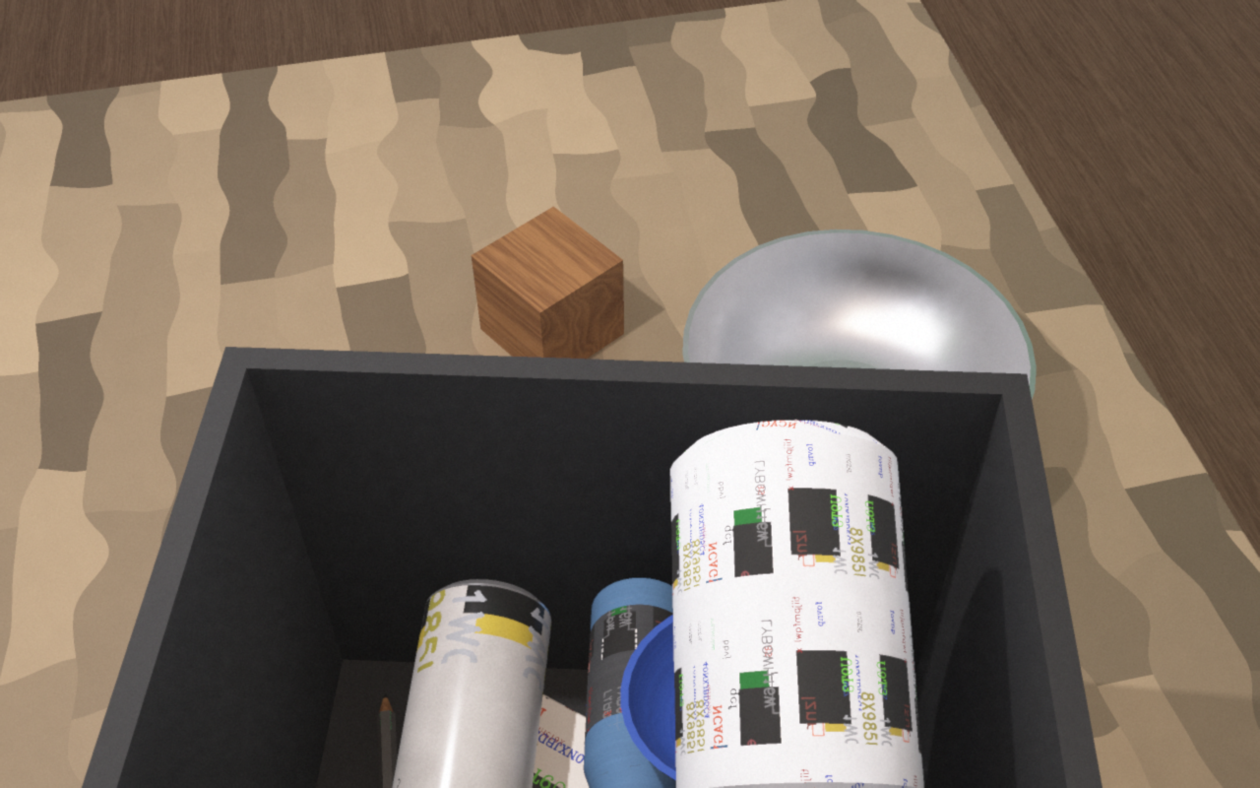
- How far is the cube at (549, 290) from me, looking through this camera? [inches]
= 29.9
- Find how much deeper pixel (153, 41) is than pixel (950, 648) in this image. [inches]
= 76.0
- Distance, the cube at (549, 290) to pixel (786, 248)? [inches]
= 5.6
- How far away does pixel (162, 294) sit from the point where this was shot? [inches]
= 33.2
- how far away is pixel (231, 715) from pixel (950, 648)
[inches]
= 11.5
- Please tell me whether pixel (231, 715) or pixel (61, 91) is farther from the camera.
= pixel (61, 91)
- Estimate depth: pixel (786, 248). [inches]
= 31.3
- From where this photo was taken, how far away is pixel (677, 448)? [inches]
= 21.0
